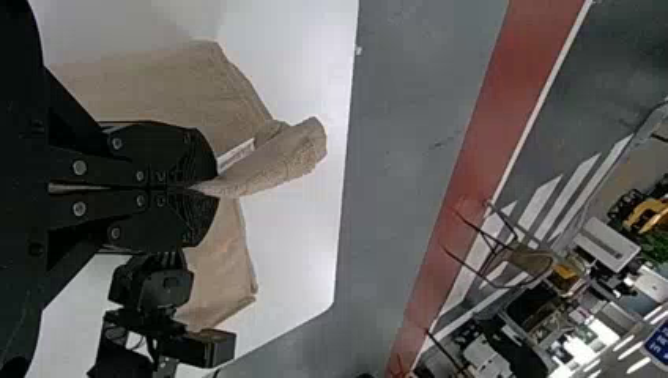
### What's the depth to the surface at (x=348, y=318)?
Approx. 325 centimetres

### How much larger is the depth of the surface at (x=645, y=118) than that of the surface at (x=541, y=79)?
Approx. 252 centimetres

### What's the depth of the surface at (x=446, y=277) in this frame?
Approx. 420 centimetres

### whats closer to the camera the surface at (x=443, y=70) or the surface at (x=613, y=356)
The surface at (x=443, y=70)

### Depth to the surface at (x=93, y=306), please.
Approx. 51 centimetres

